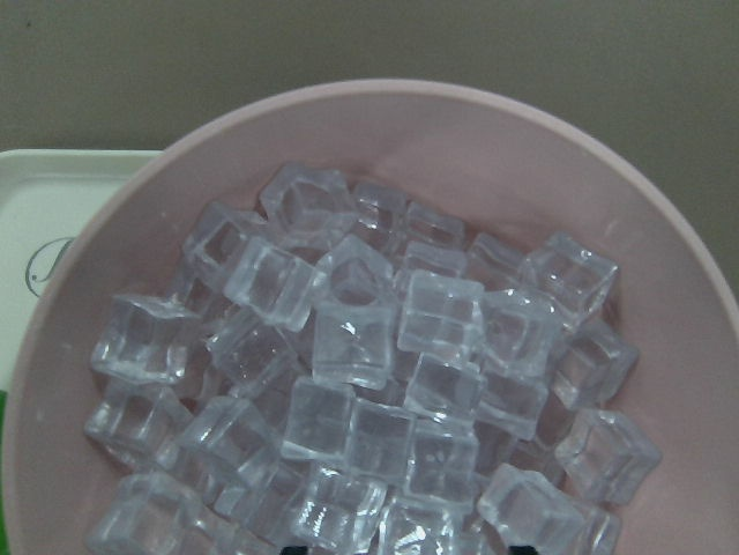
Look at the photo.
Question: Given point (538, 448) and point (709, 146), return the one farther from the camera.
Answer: point (709, 146)

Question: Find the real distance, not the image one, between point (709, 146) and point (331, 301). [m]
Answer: 0.194

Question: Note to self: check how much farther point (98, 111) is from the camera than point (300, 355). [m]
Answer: 0.061

